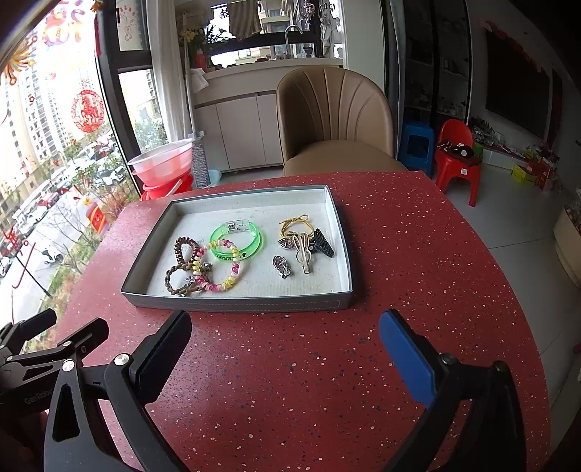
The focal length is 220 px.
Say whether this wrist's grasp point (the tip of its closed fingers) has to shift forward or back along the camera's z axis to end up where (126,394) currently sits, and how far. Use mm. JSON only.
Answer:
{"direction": "back", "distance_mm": 84}

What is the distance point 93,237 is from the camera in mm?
780

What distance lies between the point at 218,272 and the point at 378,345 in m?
0.216

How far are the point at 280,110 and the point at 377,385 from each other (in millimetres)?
898

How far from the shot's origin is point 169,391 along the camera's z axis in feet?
0.585

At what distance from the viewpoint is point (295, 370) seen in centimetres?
19.4

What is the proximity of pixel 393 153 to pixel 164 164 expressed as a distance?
1.041m

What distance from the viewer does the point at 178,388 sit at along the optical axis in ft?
0.596

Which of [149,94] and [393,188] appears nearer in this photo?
[393,188]

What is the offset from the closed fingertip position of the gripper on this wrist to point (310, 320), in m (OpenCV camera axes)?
(0.027, 0.042, 0.103)

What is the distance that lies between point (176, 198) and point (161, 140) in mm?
1315

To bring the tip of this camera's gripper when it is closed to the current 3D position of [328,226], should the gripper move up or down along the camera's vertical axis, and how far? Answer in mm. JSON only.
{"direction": "up", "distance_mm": 69}

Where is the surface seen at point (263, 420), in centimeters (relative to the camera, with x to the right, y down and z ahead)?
(-2.0, 15.8, 16.0)

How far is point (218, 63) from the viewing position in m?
1.373

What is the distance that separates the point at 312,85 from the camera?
0.829 m

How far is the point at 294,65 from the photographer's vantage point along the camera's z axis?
1094 millimetres

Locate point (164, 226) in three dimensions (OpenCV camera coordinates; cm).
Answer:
(-21.2, -3.9, 35.4)

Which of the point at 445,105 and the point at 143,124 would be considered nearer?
the point at 143,124

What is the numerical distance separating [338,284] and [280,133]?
726 millimetres

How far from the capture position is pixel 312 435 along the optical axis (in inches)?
5.73

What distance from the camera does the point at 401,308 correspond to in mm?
226

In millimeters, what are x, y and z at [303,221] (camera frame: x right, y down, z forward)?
(29, -40, 342)

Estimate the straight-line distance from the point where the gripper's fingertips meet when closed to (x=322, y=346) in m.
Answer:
0.109

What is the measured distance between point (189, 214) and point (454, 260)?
0.462 metres

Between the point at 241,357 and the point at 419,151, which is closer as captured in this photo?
the point at 241,357

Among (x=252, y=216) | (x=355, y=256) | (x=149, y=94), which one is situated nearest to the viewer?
(x=355, y=256)

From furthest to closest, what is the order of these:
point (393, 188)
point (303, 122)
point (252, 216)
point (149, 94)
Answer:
1. point (149, 94)
2. point (303, 122)
3. point (393, 188)
4. point (252, 216)
